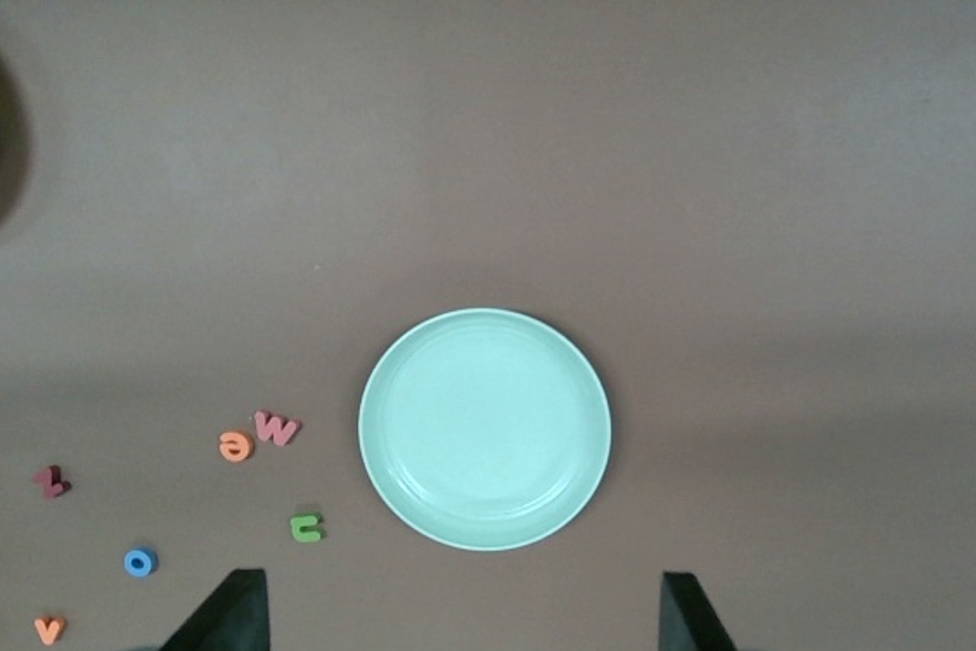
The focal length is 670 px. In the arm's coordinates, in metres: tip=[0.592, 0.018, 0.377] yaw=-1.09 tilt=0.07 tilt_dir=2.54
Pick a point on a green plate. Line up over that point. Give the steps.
Green plate: at (485, 428)
Where the gripper would land: (525, 349)
Gap right in the image ≈ -0.033 m
Gap up in the image ≈ -0.066 m
Image right, in the arm's axes = (cos(yaw), sin(yaw)) = (cos(-1.09), sin(-1.09)) = (0.462, -0.887)
Image up, in the arm's axes = (-sin(yaw), cos(yaw)) = (0.887, 0.462)
Move = gap right * image right + gap up * image up = -0.033 * (0.462, -0.887) + (-0.066) * (0.887, 0.462) = (-0.074, -0.001) m
Target = tip + move = (0.592, 0.018) + (-0.074, -0.001) = (0.518, 0.017) m
Distance to move = sqrt((-0.074)^2 + (-0.001)^2) = 0.074 m
Lined up already (within 0.02 m)? 0.074 >= 0.02, so no
